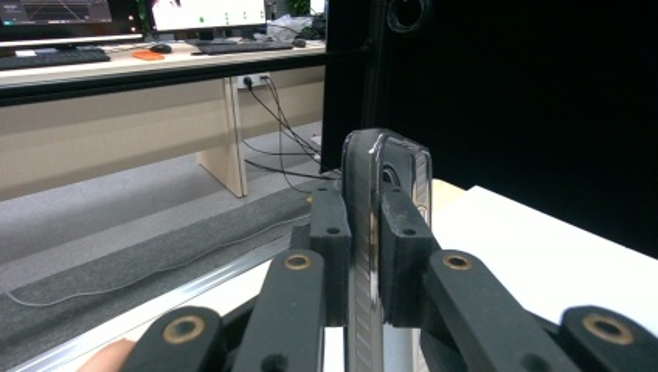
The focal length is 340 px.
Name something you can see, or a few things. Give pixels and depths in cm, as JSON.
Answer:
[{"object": "keyboard", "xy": [47, 55], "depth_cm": 132.9}]

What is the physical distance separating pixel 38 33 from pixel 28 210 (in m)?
0.857

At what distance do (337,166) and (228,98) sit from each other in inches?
24.34

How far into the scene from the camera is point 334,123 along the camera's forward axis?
158.4 centimetres

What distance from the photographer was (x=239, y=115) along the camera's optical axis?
162.6 cm

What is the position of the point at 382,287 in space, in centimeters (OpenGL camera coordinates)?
(1.4, -2.6, -8.6)

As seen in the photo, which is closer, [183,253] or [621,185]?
[621,185]

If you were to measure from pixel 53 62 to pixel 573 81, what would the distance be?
171.4cm

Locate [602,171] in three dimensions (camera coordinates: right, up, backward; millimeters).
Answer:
(759, 42, -923)

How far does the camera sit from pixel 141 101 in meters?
1.334

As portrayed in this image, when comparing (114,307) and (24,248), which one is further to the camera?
(24,248)

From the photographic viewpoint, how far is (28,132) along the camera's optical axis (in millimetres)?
1157

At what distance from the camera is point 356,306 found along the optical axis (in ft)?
0.300

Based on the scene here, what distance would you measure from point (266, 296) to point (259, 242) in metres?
1.513

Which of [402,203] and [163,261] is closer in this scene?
[402,203]

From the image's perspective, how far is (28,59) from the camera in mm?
1259

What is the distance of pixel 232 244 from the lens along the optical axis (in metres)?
1.505

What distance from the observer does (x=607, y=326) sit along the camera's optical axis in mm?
55
